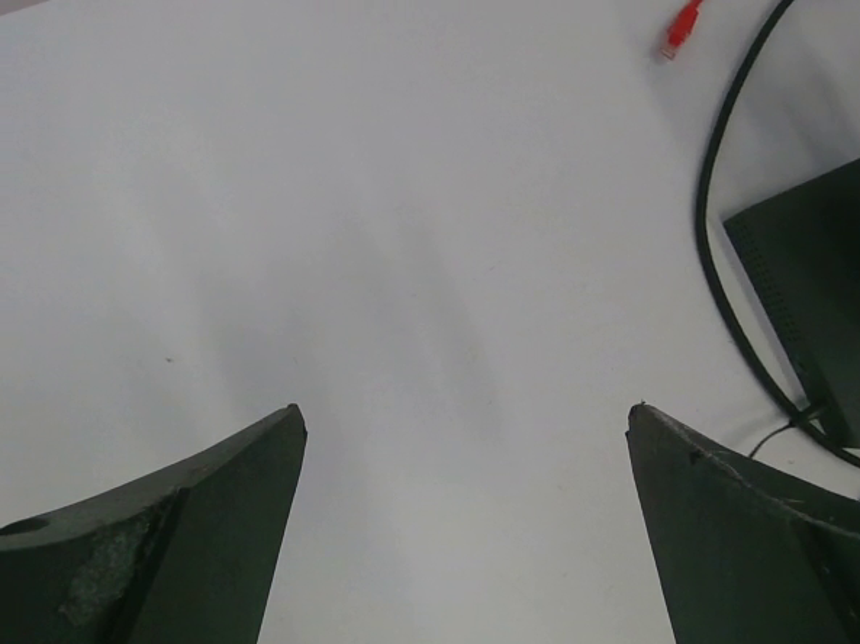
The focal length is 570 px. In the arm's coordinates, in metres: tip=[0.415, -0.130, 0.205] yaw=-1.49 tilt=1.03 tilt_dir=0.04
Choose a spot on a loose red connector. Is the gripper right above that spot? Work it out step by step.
Loose red connector: at (679, 29)
Spot straight below the gripper: (448, 430)
Gap right in the image ≈ 0.148 m
Gap up in the image ≈ 0.254 m
Image right, in the arm's axes = (cos(yaw), sin(yaw)) = (cos(-1.49), sin(-1.49)) = (0.081, -0.997)
Image up, in the arm's axes = (-sin(yaw), cos(yaw)) = (0.997, 0.081)
Move = gap right × image right + gap up × image up = 0.148 × (0.081, -0.997) + 0.254 × (0.997, 0.081) = (0.265, -0.127) m
Goal = tip + move = (0.415, -0.130) + (0.265, -0.127) = (0.680, -0.257) m
Length of the move = √(0.265² + (-0.127)²) = 0.294 m
Lined up (within 0.02 m)? 0.294 ≥ 0.02, so no
